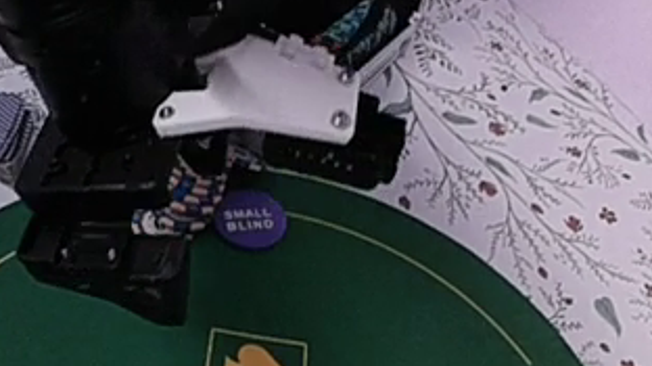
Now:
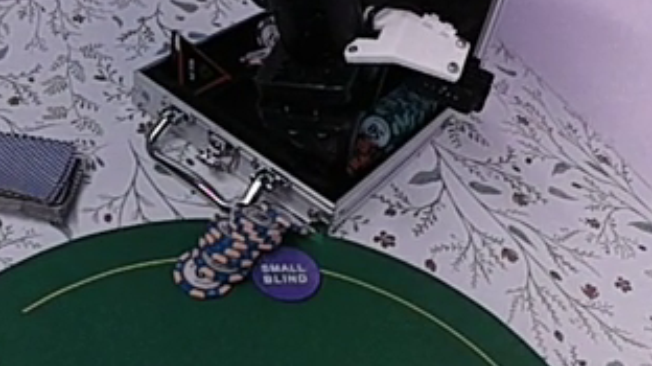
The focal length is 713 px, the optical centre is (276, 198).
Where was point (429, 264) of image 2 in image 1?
[403, 202]
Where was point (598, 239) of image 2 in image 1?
[580, 168]
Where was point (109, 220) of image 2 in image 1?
hidden
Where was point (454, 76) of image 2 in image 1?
moved
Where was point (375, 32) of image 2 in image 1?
moved
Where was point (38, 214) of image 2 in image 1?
out of view
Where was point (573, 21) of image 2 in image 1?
out of view
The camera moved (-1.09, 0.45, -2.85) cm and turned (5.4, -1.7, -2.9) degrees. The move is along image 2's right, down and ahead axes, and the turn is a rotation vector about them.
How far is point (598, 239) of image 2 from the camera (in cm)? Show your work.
Match in image 1: (580, 168)
Lens distortion: too large to triangulate
Depth by eye ≈ 57.9 cm
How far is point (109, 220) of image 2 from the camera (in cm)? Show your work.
Match in image 1: hidden, so can't triangulate
Depth by eye ≈ 48.8 cm
